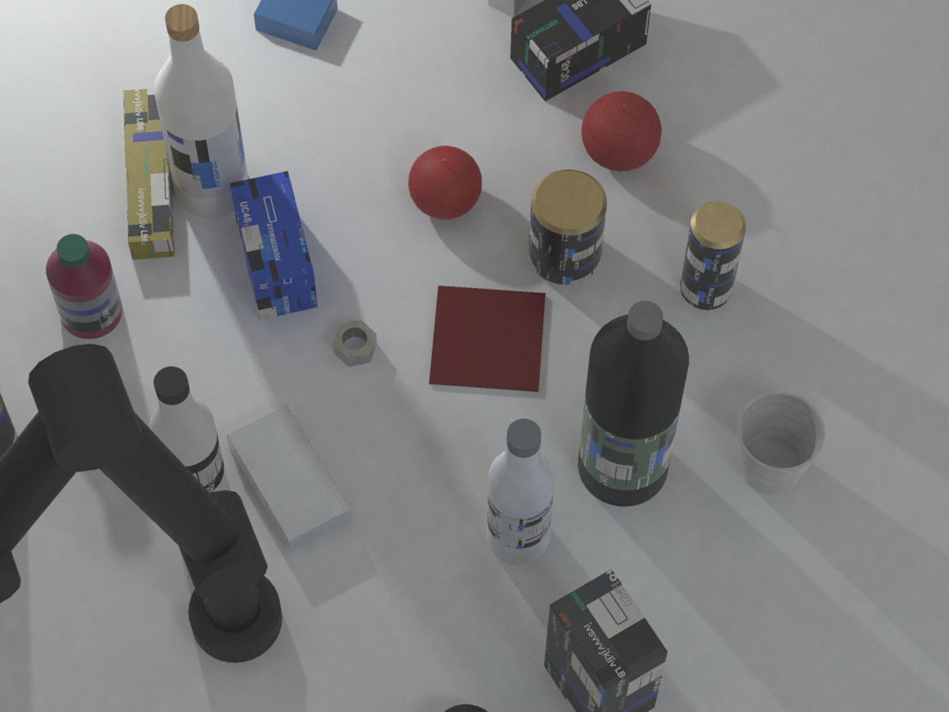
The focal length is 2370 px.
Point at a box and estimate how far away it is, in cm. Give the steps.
Location: (274, 245)
Endpoints: (258, 177), (290, 313)
Size in pixels = √((290 - 258)² + (313 - 177)²) = 140 px
Actual size ≈ 13.8 cm
Depth = focal length × actual size / size in pixels = 2370 × 13.8 / 140 = 233.6 cm
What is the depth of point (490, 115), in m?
2.473
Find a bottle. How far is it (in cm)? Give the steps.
Location: (632, 406)
Endpoints: (585, 395), (679, 411)
Size in pixels = √((679 - 585)² + (411 - 395)²) = 95 px
Actual size ≈ 8.5 cm
Depth = focal length × actual size / size in pixels = 2370 × 8.5 / 95 = 212.1 cm
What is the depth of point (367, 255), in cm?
239.7
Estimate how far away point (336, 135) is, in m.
2.460
